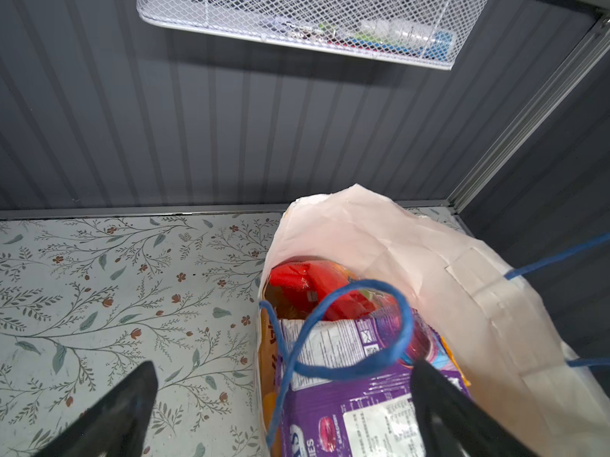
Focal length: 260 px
With 2 cm more along my pointing direction, would I still be short of the purple packet seen at (352, 404)? -> Yes
What planar move lines the claw up with the purple packet seen at (352, 404), no forward motion (cm)? No need to be exact. -> Right 5 cm, then down 10 cm
Where does the paper bag seen at (391, 245) sit, left or right, with respect to the gripper? -> Right
